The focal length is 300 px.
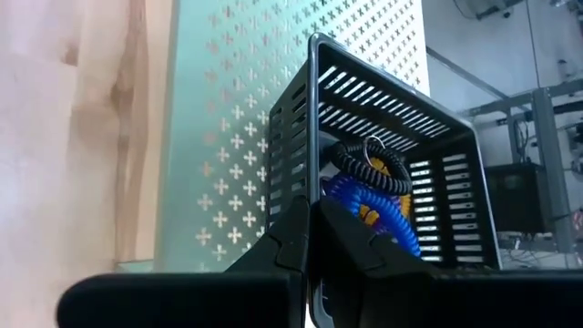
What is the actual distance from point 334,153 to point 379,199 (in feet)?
0.116

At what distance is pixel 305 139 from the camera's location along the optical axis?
0.123 m

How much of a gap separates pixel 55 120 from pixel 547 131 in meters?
2.841

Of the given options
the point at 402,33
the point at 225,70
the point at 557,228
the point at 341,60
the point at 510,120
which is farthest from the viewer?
the point at 510,120

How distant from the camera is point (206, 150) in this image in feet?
0.499

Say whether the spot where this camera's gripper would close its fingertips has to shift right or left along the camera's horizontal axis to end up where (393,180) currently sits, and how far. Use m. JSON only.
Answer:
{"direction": "right", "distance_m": 0.046}

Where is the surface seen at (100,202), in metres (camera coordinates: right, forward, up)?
(-0.162, 0.250, -0.035)

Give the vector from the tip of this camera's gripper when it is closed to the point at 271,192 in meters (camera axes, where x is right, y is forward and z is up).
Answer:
(-0.021, 0.048, 0.002)

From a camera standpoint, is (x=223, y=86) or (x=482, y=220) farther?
(x=482, y=220)

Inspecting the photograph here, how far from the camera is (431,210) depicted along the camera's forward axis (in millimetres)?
210

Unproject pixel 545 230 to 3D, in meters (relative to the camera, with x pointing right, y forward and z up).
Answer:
(1.600, 1.847, -0.428)

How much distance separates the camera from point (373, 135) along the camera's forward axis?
0.659ft

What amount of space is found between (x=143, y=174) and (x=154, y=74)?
0.327 ft

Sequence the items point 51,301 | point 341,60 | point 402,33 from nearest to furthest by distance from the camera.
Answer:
point 341,60
point 51,301
point 402,33

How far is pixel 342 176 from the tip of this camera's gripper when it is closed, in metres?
0.054

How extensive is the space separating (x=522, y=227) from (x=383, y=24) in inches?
89.72

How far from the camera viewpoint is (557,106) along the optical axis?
247.7cm

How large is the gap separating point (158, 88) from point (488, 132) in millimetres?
3037

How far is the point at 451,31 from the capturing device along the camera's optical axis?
260.6 cm

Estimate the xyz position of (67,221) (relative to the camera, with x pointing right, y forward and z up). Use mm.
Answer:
(-179, 235, -48)

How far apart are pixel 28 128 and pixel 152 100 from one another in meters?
0.097

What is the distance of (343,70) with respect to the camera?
0.493 feet

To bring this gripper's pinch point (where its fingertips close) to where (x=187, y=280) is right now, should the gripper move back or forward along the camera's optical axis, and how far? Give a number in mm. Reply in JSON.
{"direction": "back", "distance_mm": 74}

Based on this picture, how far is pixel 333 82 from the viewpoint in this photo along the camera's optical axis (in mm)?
157

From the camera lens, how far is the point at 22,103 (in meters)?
0.228

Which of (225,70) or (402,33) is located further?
(402,33)

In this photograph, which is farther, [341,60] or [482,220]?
[482,220]
